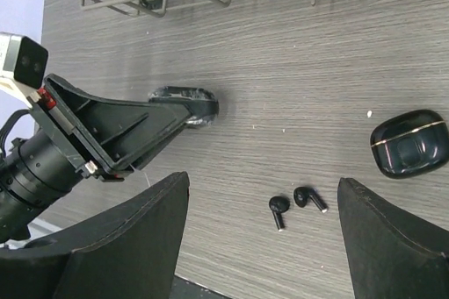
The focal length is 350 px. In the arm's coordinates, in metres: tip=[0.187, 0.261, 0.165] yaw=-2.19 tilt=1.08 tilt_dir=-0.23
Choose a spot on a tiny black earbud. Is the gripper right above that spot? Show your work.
Tiny black earbud: pixel (303, 194)
Spot straight below the gripper: (373, 181)
Error right in the picture ≈ -0.057 m
Error up in the picture ≈ -0.012 m
Picture right, in the arm's axes = (cos(yaw), sin(yaw)) = (cos(-2.19), sin(-2.19)) = (-0.580, -0.814)
Picture up, in the arm's axes = (-sin(yaw), cos(yaw)) = (0.814, -0.580)
Move = error right × picture right + error up × picture up = -0.057 × (-0.580, -0.814) + (-0.012) × (0.814, -0.580) = (0.023, 0.053) m
New position = tip + move = (0.187, 0.261) + (0.023, 0.053) = (0.210, 0.314) m
Length of the move = √(0.023² + 0.053²) = 0.058 m
Lined up (within 0.02 m)? 0.058 ≥ 0.02, so no
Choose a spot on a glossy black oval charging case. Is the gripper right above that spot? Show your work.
Glossy black oval charging case: pixel (412, 142)
Spot straight below the gripper: (373, 181)
Error right in the picture ≈ 0.034 m
Error up in the picture ≈ 0.028 m
Picture right, in the arm's axes = (cos(yaw), sin(yaw)) = (cos(-2.19), sin(-2.19)) = (-0.580, -0.814)
Picture up, in the arm's axes = (-sin(yaw), cos(yaw)) = (0.814, -0.580)
Move = error right × picture right + error up × picture up = 0.034 × (-0.580, -0.814) + 0.028 × (0.814, -0.580) = (0.003, -0.044) m
New position = tip + move = (0.187, 0.261) + (0.003, -0.044) = (0.190, 0.217) m
Length of the move = √(0.003² + (-0.044)²) = 0.044 m
Lined up (within 0.02 m)? 0.044 ≥ 0.02, so no
